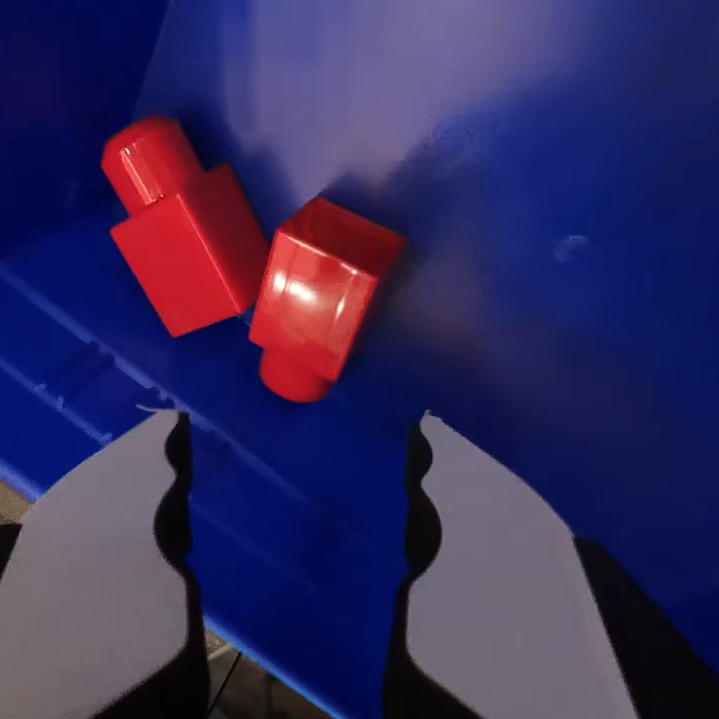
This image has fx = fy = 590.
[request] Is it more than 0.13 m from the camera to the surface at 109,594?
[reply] No.
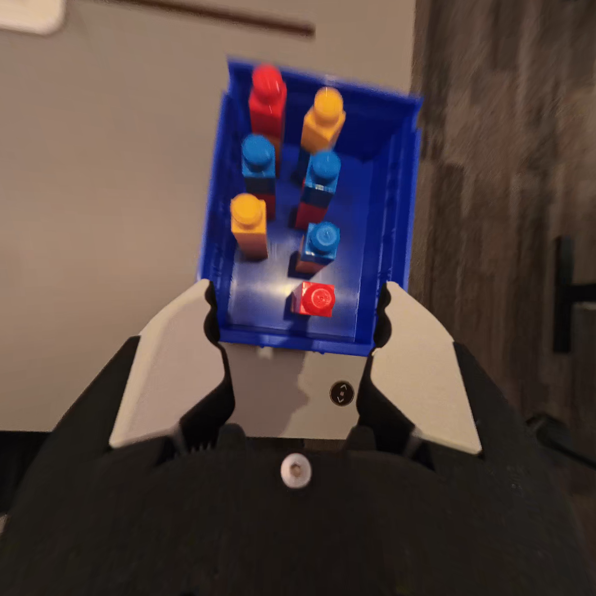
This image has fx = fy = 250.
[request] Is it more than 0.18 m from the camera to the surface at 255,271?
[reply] Yes.
